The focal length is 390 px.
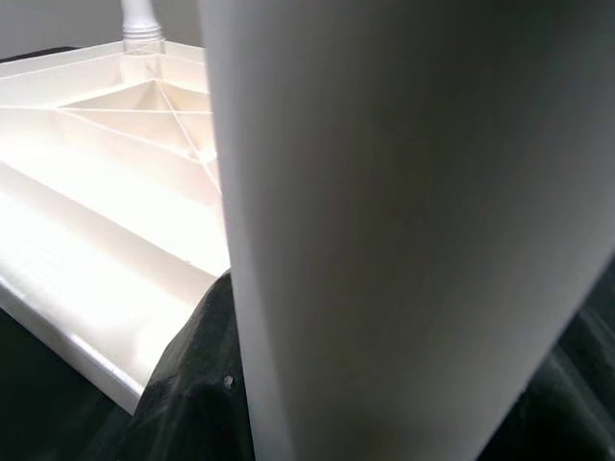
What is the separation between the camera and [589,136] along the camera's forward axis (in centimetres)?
4.6

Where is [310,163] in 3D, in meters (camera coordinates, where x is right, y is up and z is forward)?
(0.000, 0.008, 0.051)

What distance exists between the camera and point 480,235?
50mm

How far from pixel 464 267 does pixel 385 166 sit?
18 millimetres

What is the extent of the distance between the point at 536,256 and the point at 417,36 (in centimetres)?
3.4

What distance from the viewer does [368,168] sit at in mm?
48

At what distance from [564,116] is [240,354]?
2.14 inches

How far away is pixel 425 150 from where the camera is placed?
1.81 inches

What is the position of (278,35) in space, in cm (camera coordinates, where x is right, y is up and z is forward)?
(-0.4, 2.4, 4.9)

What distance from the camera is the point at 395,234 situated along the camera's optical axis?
0.166 ft

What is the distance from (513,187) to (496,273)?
0.012m

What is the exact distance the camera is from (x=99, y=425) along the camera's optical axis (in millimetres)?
143

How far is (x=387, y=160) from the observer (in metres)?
0.047

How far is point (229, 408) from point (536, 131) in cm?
5.5

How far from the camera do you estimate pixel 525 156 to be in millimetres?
47

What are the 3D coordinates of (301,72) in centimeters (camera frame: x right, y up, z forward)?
(-0.1, 1.9, 4.7)

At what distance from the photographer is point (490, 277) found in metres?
0.053
